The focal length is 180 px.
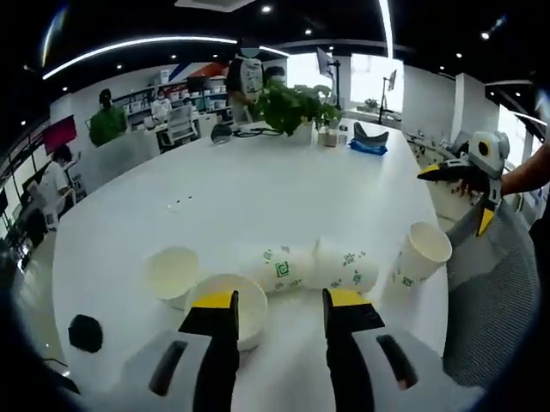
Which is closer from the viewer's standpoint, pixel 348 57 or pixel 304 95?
pixel 304 95

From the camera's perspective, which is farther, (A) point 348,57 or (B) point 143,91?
(A) point 348,57

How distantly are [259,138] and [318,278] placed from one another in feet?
2.77

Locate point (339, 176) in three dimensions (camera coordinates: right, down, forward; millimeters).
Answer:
(181, -87, 520)

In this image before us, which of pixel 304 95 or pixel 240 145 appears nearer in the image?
pixel 304 95

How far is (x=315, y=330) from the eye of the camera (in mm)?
179

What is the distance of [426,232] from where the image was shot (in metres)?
0.19

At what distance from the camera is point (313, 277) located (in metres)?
0.20

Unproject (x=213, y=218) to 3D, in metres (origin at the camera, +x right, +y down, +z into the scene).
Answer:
(-0.140, 0.028, 0.370)

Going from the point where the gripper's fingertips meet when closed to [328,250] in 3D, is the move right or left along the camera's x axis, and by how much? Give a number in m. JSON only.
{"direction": "right", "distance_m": 0.061}

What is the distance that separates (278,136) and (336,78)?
1.68 metres

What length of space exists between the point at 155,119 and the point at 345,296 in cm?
429.4

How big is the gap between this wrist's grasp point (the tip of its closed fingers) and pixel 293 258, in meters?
0.09

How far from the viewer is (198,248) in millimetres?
300

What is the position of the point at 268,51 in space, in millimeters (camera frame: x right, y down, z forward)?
(-352, -5047, 4345)

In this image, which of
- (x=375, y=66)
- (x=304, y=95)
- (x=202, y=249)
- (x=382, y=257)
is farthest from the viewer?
(x=375, y=66)

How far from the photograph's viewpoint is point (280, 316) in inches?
7.90

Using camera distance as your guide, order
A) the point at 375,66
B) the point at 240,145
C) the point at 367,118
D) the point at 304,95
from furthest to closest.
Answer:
the point at 375,66, the point at 367,118, the point at 240,145, the point at 304,95

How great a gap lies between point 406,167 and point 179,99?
5573 mm

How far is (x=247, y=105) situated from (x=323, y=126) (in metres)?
0.85

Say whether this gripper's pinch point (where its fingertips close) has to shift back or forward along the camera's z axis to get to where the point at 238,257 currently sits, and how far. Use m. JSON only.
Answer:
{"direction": "forward", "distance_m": 0.079}

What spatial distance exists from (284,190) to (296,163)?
0.19 m

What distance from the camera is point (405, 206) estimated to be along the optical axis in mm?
384

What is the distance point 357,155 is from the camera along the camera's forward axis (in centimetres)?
67.9

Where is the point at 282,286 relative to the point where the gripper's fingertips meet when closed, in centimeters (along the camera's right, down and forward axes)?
(0.6, 4.6, 7.7)

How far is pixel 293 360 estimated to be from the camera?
0.15 meters

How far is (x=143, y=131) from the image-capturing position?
28.68 inches
